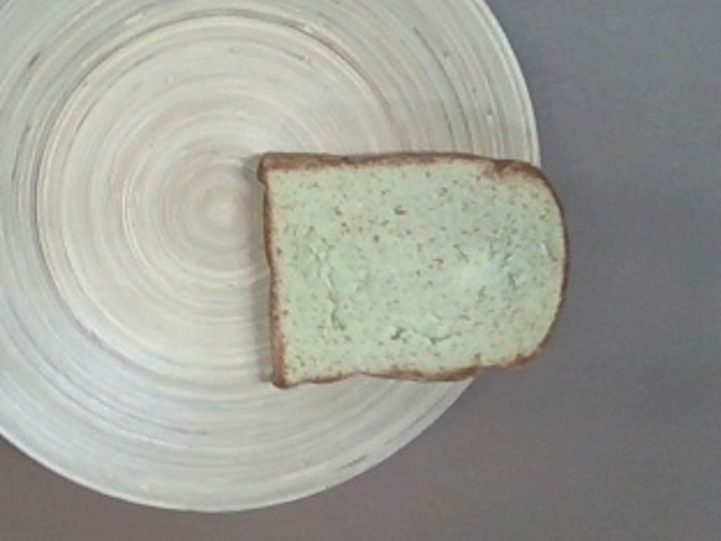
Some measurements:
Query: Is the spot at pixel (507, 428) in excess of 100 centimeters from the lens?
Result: No.
